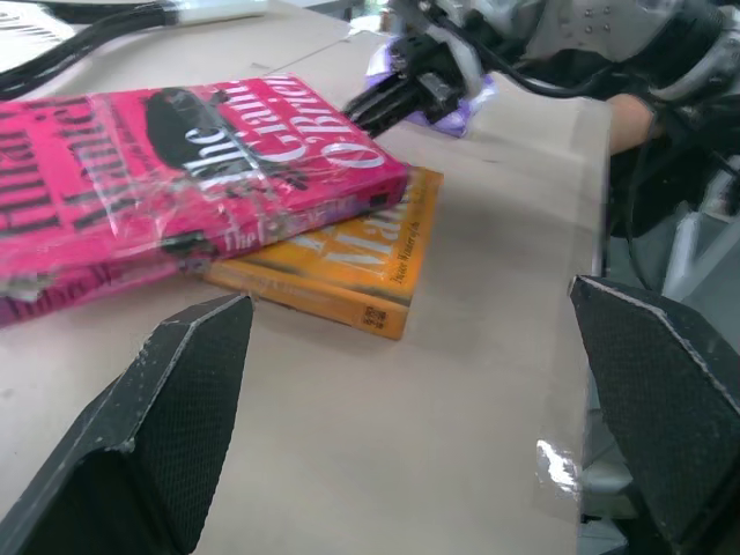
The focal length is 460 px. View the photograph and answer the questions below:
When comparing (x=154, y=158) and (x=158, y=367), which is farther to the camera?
(x=154, y=158)

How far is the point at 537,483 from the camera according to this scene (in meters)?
0.203

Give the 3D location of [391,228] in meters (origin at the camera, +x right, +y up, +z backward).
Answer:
(0.013, 0.032, -0.286)

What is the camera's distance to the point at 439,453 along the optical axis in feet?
0.672

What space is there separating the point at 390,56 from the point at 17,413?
0.330 meters

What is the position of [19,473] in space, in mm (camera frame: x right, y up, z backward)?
(-131, -72, -168)

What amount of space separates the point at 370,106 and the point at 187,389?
342mm

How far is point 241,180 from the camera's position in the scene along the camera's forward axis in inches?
9.95

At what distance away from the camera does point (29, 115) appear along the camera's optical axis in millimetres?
257

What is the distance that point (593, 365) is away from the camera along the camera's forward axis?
0.090 m

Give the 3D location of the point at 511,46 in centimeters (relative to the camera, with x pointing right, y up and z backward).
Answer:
(10.1, 16.6, -32.2)

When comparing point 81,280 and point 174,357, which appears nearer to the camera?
point 174,357

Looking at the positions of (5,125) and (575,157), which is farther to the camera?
(575,157)

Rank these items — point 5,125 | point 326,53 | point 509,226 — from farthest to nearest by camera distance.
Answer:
point 326,53 > point 509,226 > point 5,125

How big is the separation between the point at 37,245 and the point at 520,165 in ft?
1.263

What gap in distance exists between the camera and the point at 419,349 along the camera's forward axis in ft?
0.814

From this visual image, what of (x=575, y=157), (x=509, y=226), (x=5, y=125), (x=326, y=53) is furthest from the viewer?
(x=326, y=53)

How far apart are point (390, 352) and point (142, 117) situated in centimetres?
20.7

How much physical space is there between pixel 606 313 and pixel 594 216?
0.342 m

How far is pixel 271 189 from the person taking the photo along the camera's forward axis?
0.253m

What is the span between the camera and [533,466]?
0.209 meters

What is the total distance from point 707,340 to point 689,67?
1.092ft

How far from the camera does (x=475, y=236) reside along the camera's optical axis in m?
0.337
